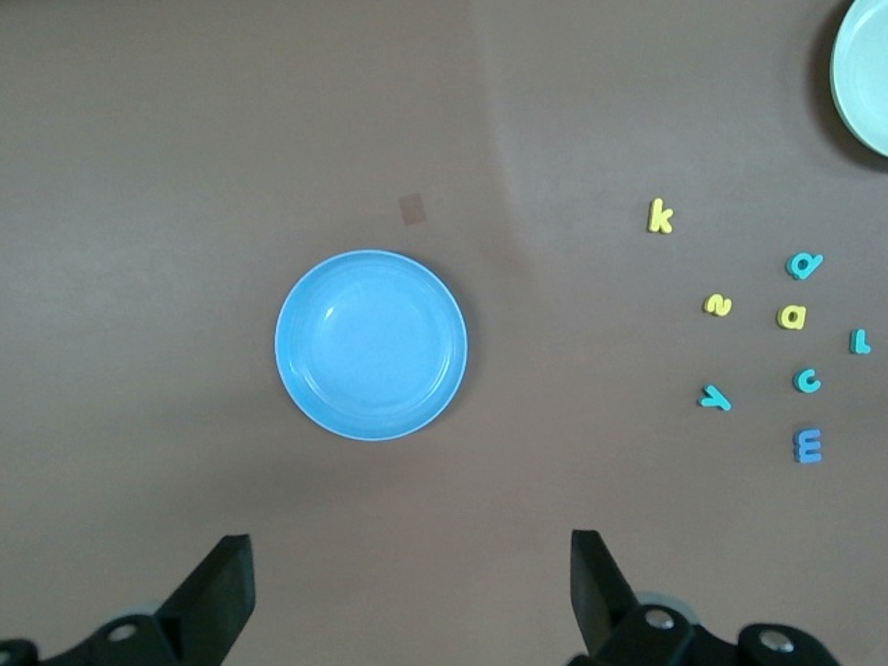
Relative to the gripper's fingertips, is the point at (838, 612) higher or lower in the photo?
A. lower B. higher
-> A.
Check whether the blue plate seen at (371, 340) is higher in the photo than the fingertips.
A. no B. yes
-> B.
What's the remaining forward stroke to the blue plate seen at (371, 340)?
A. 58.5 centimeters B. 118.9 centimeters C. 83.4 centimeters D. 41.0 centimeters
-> D.
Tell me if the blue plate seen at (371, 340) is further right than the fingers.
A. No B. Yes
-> A.
